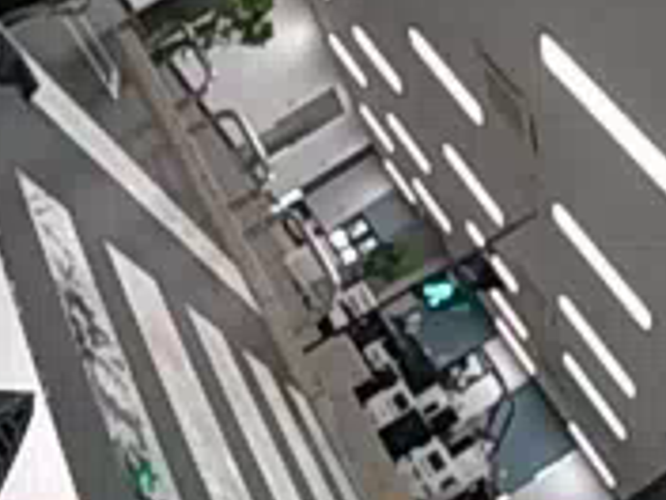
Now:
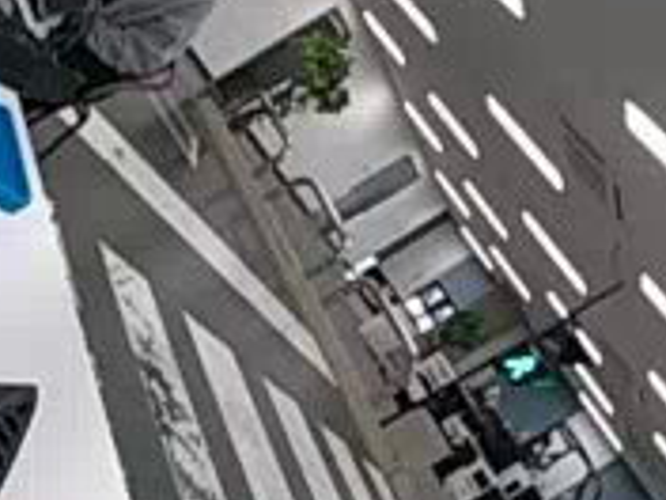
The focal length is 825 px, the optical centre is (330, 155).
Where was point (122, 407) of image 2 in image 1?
[44, 332]
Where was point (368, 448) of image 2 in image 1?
[291, 373]
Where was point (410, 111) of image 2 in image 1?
[334, 44]
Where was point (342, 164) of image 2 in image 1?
[267, 98]
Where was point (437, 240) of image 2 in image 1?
[361, 173]
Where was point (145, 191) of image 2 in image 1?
[64, 121]
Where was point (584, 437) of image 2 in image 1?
[499, 360]
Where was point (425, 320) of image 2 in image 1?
[349, 251]
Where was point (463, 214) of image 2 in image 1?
[387, 147]
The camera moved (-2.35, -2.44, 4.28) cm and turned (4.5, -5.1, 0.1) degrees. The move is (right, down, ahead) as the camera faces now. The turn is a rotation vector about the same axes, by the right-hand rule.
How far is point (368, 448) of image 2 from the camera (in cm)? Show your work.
Same point in image 1: (291, 373)
Lens distortion: small
With the camera's turn undone = (291, 373) rotated by (-4.5, 5.1, -0.1) degrees = (365, 444)
Shift in y = 444 − 448 = -4 px, too small to triangulate
Estimated depth ≈ 661.6 cm
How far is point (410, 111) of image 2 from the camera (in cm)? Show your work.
Same point in image 1: (334, 44)
Lens distortion: small
With the camera's turn undone = (334, 44) rotated by (-4.5, 5.1, -0.1) degrees = (407, 109)
Shift in x = 407 − 410 = -3 px, too small to triangulate
Estimated depth ≈ 811.0 cm
